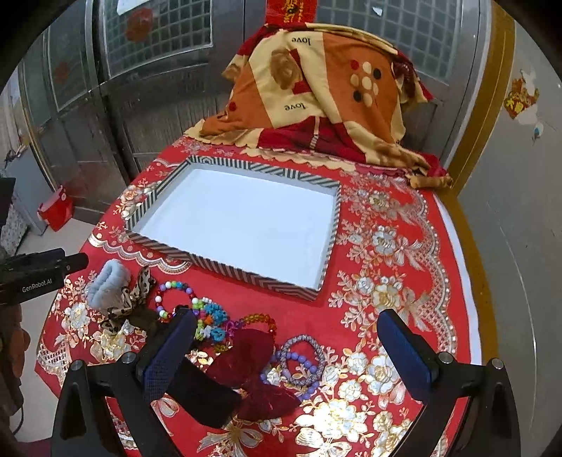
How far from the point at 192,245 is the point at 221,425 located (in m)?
0.26

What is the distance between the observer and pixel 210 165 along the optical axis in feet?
1.40

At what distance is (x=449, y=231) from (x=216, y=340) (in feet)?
1.60

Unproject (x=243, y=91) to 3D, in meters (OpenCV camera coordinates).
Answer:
(-0.112, -0.453, 0.492)

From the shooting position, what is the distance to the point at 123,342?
22.1 cm

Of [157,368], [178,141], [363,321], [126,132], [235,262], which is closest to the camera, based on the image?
[157,368]

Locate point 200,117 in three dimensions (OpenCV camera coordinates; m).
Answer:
(-0.352, -0.564, 0.753)

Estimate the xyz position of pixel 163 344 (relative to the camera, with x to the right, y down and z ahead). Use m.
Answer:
(-0.050, 0.039, 0.074)

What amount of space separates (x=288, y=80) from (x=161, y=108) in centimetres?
65.0

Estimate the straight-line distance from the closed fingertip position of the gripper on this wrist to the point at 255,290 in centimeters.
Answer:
16.3

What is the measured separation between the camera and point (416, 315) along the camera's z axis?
268 mm

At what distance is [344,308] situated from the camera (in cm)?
27.6

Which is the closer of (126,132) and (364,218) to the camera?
(364,218)

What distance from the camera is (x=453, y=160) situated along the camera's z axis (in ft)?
1.96

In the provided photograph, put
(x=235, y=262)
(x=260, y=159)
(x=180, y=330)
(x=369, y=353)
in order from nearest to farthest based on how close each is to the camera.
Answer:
(x=180, y=330), (x=369, y=353), (x=235, y=262), (x=260, y=159)

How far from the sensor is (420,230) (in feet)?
1.22

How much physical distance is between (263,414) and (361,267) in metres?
0.24

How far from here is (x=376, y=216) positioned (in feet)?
1.26

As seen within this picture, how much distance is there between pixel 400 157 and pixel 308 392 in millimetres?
555

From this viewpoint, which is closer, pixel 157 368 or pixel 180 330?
pixel 157 368

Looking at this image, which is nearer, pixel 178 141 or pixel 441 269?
pixel 441 269

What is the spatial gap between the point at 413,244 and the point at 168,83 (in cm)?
103.9

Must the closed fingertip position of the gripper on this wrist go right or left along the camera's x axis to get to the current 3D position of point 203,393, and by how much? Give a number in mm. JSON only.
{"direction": "left", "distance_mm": 86}

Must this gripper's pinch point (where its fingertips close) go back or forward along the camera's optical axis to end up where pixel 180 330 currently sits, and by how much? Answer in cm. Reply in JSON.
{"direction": "back", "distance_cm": 3.9}

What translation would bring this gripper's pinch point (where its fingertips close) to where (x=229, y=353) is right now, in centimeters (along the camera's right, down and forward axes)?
(-6.0, 7.8, 8.6)

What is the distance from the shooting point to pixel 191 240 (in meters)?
0.33

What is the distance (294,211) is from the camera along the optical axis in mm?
373
